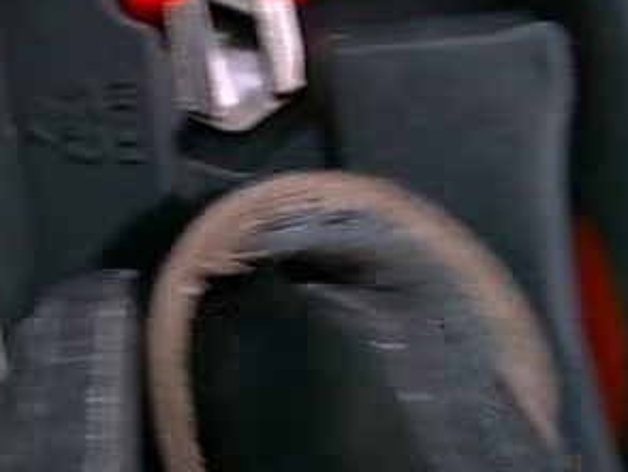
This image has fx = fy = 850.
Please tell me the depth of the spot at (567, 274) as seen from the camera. around 116 mm
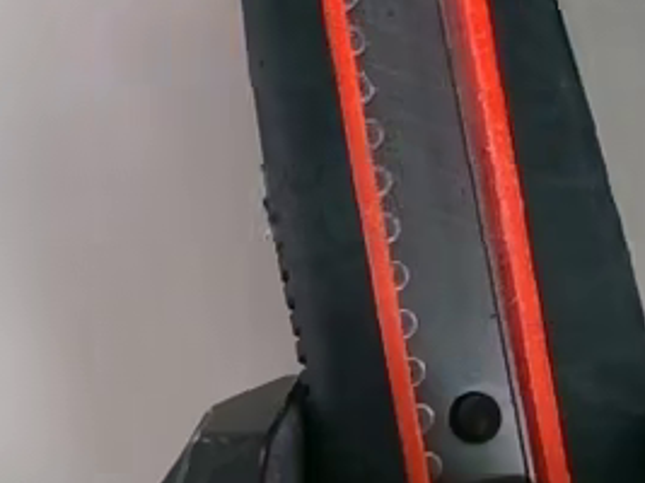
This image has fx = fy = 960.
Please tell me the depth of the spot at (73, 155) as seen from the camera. around 113 mm
